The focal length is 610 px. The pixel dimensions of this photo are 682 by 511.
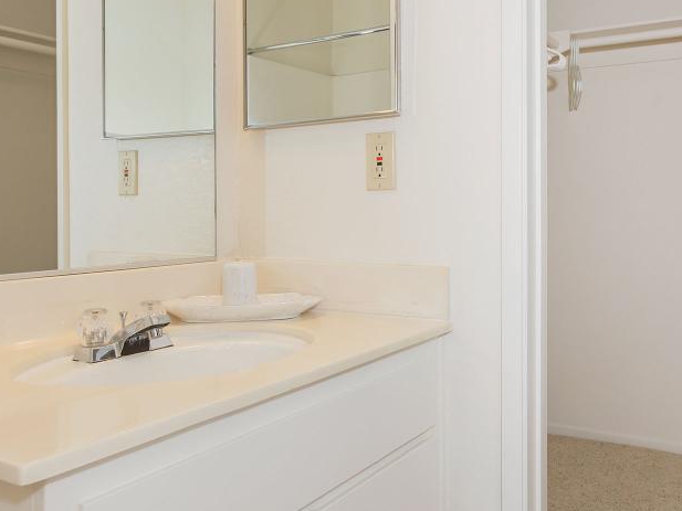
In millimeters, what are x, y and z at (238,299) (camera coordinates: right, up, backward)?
(-208, -92, -1401)

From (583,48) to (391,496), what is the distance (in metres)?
2.20

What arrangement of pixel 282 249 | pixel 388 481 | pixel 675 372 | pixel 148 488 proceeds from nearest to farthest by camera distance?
pixel 148 488
pixel 388 481
pixel 282 249
pixel 675 372

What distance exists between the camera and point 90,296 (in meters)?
1.34

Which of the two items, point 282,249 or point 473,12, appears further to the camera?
point 282,249

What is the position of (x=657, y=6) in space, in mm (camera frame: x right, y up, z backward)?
(1405, 1118, -2456)

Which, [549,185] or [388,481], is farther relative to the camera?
[549,185]

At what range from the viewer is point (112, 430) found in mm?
728

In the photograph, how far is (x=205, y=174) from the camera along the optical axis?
1595 millimetres

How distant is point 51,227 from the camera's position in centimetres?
131

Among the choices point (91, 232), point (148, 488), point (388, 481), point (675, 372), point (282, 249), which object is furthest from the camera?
point (675, 372)

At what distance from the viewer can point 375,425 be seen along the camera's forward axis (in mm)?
1115

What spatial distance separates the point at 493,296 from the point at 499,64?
0.49m

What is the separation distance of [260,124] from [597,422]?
213 cm

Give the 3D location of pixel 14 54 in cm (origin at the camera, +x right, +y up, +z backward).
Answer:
(-58, 37, -124)

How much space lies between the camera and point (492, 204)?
1262mm

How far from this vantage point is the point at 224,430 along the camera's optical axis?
2.80 feet

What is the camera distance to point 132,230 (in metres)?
1.47

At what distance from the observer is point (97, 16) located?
4.49 feet

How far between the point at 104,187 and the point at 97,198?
31 mm

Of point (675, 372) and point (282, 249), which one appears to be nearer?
point (282, 249)

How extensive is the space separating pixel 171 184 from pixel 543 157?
0.87 metres

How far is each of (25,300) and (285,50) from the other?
0.79m
